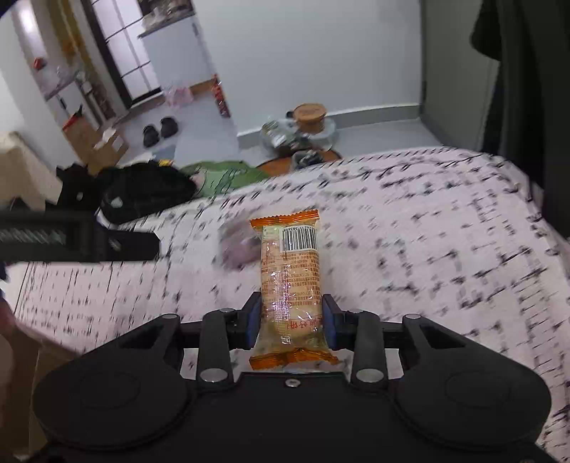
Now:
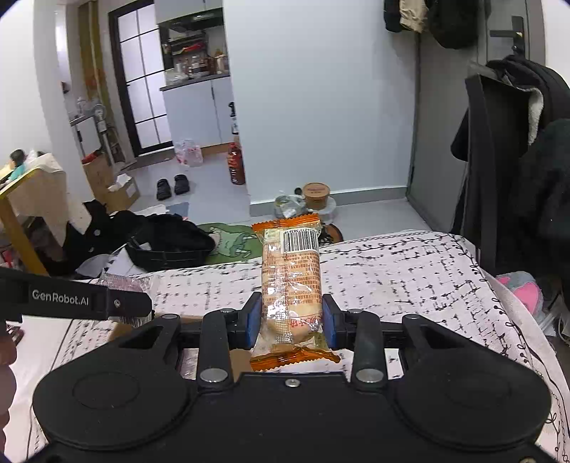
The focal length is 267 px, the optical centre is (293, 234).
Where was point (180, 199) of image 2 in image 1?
[168, 142]
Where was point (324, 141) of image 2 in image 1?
[313, 56]
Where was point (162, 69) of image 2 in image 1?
[141, 17]
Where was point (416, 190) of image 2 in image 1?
[430, 108]
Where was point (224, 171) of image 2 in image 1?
[213, 105]
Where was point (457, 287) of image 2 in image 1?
[503, 260]
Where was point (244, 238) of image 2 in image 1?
[230, 174]
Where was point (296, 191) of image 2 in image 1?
[287, 115]
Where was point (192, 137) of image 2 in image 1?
[180, 78]
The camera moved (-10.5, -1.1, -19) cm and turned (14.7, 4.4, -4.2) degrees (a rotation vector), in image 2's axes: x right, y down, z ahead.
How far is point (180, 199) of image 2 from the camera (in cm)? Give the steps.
Same point in image 1: (168, 142)
Lens distortion: too large to triangulate
Depth ~ 173.8 cm
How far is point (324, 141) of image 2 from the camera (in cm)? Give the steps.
Same point in image 1: (313, 56)
Lens distortion: too large to triangulate
Depth ~ 131.4 cm
